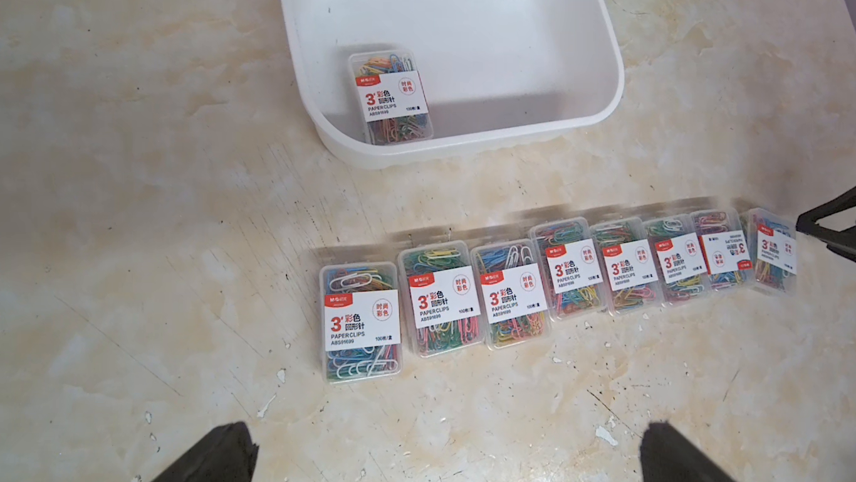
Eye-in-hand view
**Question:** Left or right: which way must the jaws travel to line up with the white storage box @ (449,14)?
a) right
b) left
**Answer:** a) right

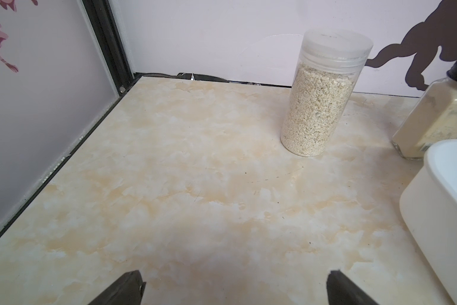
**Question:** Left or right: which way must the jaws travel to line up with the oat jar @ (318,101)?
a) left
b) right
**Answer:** b) right

